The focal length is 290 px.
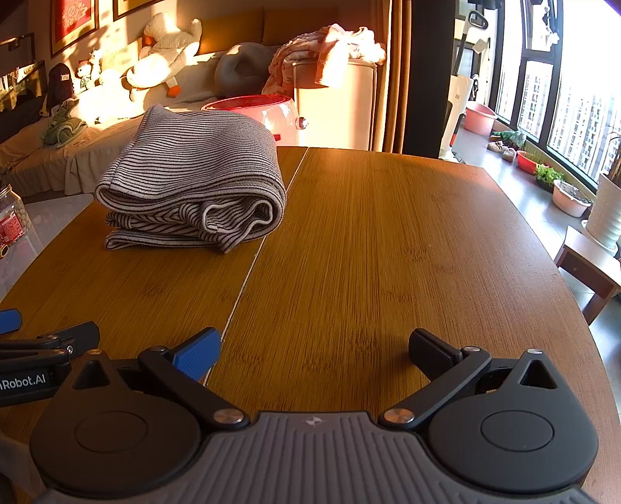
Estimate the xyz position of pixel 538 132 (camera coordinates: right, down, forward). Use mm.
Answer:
(2259, -1315, 2022)

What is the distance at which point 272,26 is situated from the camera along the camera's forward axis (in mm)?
1143

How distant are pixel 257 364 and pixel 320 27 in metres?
1.610

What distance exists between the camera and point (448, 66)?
0.999 meters

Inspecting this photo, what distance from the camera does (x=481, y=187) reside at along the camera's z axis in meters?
0.315

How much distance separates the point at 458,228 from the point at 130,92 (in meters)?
1.897

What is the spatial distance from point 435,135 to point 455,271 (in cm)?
130.2

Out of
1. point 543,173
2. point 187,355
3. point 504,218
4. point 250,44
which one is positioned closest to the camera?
point 187,355

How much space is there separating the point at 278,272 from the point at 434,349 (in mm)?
120

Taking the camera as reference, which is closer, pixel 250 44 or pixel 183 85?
pixel 250 44

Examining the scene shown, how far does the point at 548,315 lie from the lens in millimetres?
161

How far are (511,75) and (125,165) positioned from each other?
12.707 feet

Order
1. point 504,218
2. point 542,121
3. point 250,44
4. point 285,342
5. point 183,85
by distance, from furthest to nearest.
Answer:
1. point 542,121
2. point 183,85
3. point 250,44
4. point 504,218
5. point 285,342

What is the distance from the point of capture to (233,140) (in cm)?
23.7

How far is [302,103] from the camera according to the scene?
0.747 metres

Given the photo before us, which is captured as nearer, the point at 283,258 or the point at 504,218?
the point at 283,258

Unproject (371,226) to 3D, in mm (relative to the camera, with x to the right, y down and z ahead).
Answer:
(50, -31, 241)

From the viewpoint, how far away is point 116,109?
132.7 centimetres

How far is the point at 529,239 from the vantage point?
23.4 cm

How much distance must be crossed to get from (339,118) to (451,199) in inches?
23.91

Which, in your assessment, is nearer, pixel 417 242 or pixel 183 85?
pixel 417 242

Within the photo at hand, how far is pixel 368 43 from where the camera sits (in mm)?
715

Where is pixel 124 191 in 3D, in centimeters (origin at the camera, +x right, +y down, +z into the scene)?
(-14.0, -5.4, 17.9)
